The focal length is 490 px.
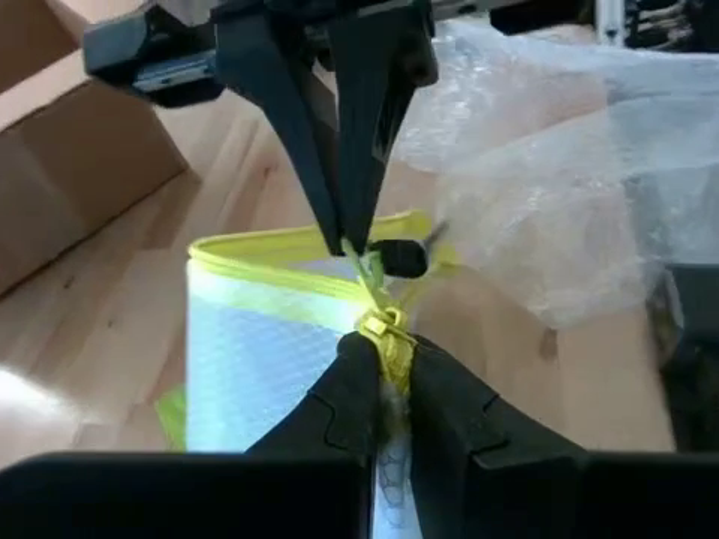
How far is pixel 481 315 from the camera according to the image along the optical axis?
352 mm

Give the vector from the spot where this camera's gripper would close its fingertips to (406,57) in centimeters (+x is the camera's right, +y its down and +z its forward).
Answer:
(1.2, -9.9, 7.1)

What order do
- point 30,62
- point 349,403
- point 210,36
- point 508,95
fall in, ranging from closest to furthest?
point 349,403 → point 210,36 → point 508,95 → point 30,62

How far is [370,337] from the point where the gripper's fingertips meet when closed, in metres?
0.008

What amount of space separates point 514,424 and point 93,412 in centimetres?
41.1

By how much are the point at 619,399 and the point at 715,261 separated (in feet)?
0.383

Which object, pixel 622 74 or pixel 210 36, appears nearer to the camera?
pixel 210 36

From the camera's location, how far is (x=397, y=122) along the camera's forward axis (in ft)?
0.656

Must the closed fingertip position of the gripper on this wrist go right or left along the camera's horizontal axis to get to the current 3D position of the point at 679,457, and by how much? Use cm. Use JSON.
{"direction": "right", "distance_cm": 1.8}

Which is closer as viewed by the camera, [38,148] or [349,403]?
[349,403]

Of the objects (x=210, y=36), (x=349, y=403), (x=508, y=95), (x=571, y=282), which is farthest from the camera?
(x=508, y=95)

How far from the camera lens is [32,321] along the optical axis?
0.478m

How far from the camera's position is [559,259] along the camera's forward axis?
35.6 cm

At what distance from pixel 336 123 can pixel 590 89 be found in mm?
310

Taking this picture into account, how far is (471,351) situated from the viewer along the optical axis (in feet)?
1.104

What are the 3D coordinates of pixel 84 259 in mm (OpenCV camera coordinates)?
(-304, -11, 521)

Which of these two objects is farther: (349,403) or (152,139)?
(152,139)

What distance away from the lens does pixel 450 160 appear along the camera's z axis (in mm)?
444

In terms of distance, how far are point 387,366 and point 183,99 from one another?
0.194 metres

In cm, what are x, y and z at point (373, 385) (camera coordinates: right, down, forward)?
(0.2, 1.9, 7.9)

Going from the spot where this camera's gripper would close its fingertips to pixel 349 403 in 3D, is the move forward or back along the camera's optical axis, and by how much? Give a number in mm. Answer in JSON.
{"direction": "back", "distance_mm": 38}

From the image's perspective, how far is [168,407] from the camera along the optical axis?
369 mm

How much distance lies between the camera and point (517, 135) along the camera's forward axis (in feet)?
1.381

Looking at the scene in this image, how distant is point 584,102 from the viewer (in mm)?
414

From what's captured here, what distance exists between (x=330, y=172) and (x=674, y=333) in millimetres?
207

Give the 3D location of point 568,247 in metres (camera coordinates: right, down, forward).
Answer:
(0.152, -0.016, 0.359)

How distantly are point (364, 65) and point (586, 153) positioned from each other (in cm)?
27.4
